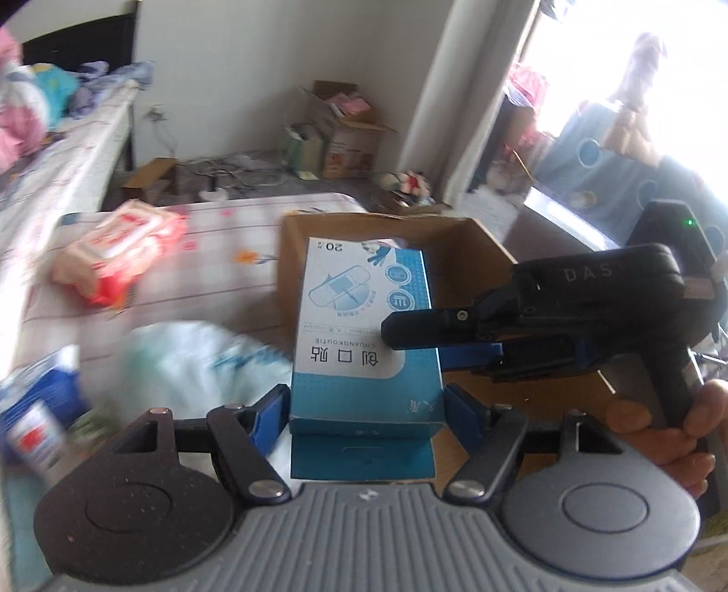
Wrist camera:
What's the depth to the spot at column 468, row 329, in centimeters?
13.1 centimeters
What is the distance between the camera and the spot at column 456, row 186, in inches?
69.5 inches
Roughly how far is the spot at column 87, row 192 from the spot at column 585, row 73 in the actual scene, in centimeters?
286.9 centimeters
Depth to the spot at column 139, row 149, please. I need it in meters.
1.400 meters
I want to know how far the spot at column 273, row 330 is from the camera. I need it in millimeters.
395 millimeters
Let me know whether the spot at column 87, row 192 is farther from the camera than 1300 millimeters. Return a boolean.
False
